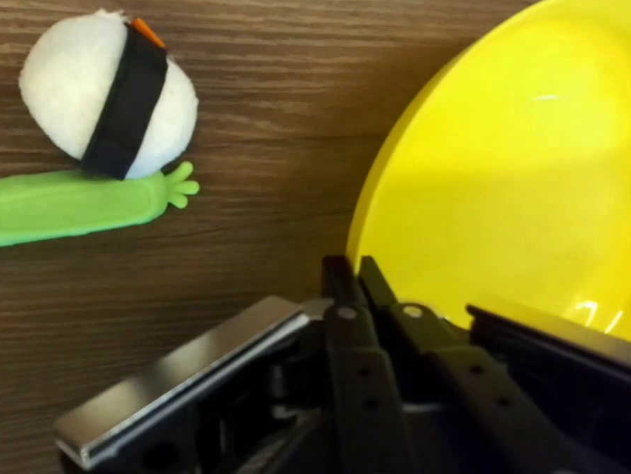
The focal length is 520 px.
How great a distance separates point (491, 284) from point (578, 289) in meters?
0.05

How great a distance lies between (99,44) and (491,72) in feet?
0.45

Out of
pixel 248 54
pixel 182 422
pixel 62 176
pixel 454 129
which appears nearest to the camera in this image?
pixel 182 422

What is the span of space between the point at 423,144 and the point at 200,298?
4.08 inches

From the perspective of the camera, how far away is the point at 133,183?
0.518ft

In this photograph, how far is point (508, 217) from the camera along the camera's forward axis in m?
0.23

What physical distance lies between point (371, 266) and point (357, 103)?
0.07 meters

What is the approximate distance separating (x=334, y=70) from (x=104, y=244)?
104 mm

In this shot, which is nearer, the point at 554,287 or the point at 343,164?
the point at 343,164

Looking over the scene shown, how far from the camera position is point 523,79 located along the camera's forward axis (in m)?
0.20

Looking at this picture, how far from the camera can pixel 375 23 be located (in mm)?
188

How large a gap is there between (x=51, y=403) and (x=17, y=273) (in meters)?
0.06

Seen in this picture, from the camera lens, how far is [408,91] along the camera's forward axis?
202 millimetres

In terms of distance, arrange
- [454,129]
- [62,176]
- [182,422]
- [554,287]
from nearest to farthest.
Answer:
[182,422] < [62,176] < [454,129] < [554,287]

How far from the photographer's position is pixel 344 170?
0.667ft

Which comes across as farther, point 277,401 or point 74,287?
point 74,287

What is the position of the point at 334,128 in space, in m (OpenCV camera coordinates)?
(0.007, -0.041, 0.196)

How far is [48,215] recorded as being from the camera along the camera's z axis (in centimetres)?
15.3

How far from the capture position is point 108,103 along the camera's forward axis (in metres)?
0.13

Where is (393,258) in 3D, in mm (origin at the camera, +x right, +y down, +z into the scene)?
(30, 9, 208)

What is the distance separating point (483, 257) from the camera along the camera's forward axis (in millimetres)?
231

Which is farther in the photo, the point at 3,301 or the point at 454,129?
the point at 454,129

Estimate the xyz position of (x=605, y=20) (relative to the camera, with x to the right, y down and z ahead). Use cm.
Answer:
(10.1, -7.6, 19.2)
